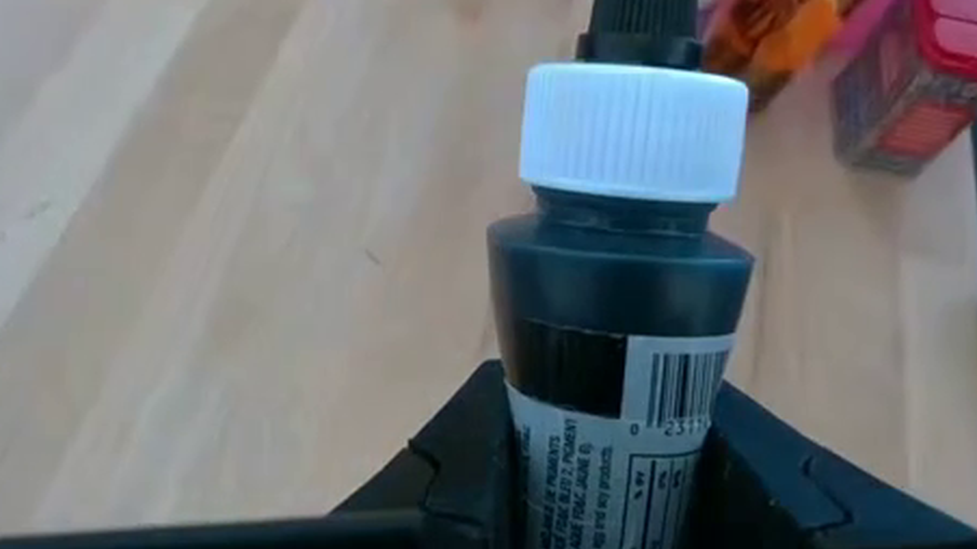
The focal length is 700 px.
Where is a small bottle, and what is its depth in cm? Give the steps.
Pixel: (619, 284)
Opposite edges: (489, 257), (744, 252)
Size in pixels = √((744 − 489)² + (257 − 252)²) = 255 px
Physical size ≈ 2.9 cm
Distance from the camera = focal length × physical size ÷ size in pixels = 700 × 2.9 ÷ 255 = 8.0 cm
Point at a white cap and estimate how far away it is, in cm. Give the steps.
Pixel: (634, 128)
Opposite edges: (523, 121), (743, 142)
Size in pixels = √((743 − 523)² + (142 − 121)²) = 221 px
Physical size ≈ 2.5 cm
Distance from the camera = focal length × physical size ÷ size in pixels = 700 × 2.5 ÷ 221 = 7.9 cm
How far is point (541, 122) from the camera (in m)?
0.081
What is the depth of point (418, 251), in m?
0.315
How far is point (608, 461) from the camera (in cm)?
7.7
